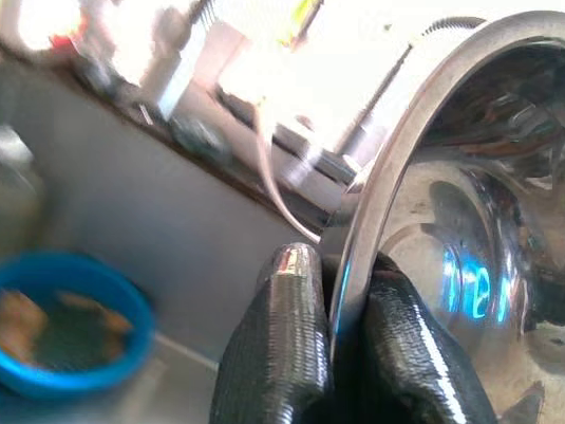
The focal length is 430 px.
[request] Please compare the point at (451, 56) and the point at (231, 73) and say which is nearer to the camera.
[reply] The point at (451, 56).
[request] Please compare the point at (545, 32) and the point at (356, 391) and say which is nearer to the camera.
[reply] The point at (356, 391).
[request] Report the depth value at the point at (378, 333). Give it in centimetres.
[reply] It's 6.4cm away.
